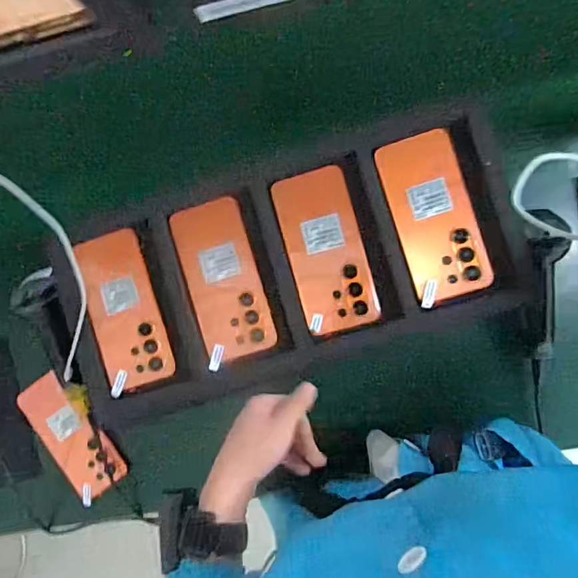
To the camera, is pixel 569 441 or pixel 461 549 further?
pixel 569 441

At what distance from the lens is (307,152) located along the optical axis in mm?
523

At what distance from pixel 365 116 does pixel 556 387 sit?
1.401 feet

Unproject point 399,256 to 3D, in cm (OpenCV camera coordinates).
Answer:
(11.4, -3.4, 51.9)

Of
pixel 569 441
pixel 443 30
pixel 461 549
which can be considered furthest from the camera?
pixel 569 441

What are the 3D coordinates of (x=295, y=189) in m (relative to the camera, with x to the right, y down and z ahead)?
(0.007, -0.105, 0.528)

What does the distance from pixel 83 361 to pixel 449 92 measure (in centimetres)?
47.6

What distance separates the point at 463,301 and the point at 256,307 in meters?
0.26

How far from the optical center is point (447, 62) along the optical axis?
0.48m

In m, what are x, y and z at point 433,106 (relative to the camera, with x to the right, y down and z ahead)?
(0.145, -0.183, 0.502)

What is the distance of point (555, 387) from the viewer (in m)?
0.65

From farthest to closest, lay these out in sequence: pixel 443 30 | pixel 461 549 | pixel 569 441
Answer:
pixel 569 441 > pixel 443 30 > pixel 461 549

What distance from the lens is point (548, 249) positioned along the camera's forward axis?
1.803 feet

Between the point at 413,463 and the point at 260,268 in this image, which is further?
the point at 260,268

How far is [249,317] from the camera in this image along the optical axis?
0.54 metres

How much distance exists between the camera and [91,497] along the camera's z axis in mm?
658

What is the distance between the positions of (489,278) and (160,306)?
347 millimetres

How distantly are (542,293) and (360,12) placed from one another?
1.169 feet

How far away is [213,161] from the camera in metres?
0.53

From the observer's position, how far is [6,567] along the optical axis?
60.67 inches

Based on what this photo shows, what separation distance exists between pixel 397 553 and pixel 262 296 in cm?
28.9

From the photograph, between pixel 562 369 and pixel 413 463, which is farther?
pixel 562 369

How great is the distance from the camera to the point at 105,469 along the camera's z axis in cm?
65.2
